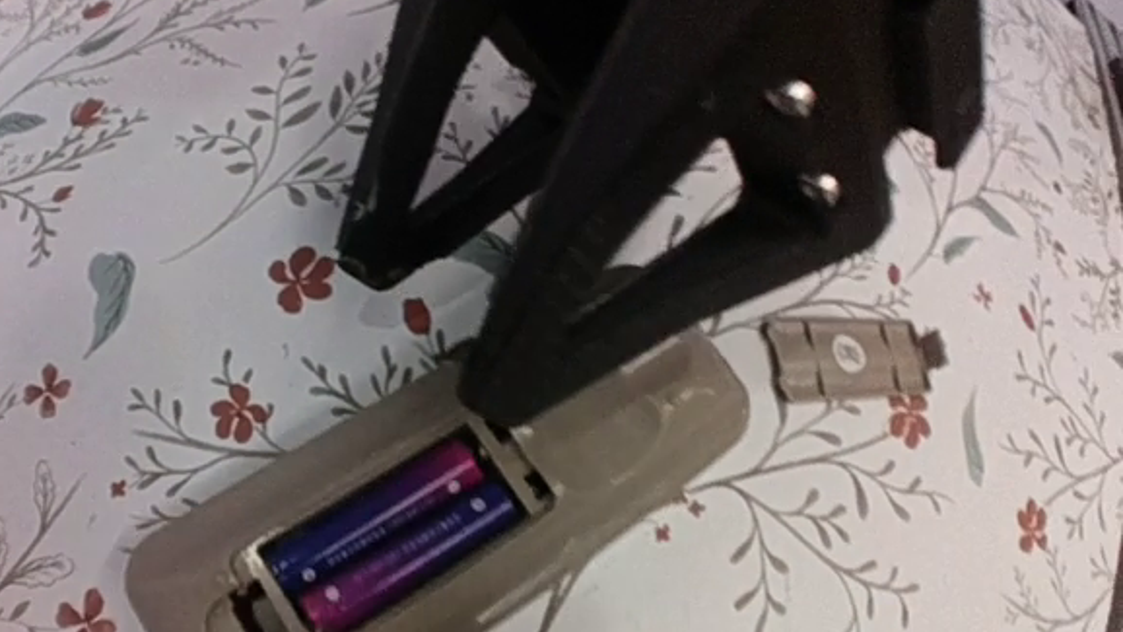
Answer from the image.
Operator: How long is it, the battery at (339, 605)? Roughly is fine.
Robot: 4cm
